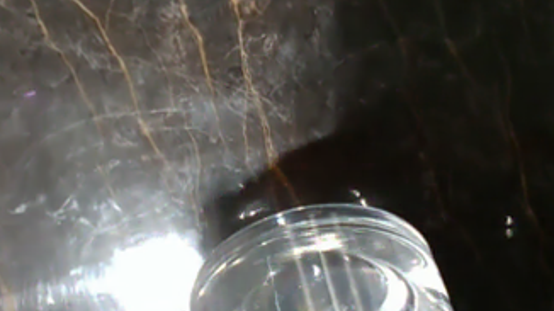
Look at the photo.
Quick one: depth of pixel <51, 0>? ~36.0 centimetres.
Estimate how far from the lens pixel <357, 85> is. ~36.5 centimetres.
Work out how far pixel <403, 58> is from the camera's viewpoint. ~36.6 centimetres.
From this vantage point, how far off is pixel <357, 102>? ~36.5 centimetres.
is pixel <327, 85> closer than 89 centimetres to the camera Yes.
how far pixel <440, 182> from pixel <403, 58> ~6.0 centimetres.
